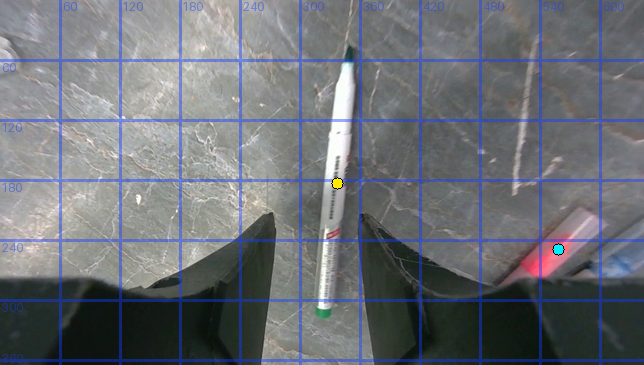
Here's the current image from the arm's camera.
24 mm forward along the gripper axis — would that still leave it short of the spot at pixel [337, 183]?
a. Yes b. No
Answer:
b.
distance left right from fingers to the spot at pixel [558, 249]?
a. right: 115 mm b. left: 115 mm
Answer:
a.
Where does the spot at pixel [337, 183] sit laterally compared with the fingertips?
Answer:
right: 9 mm
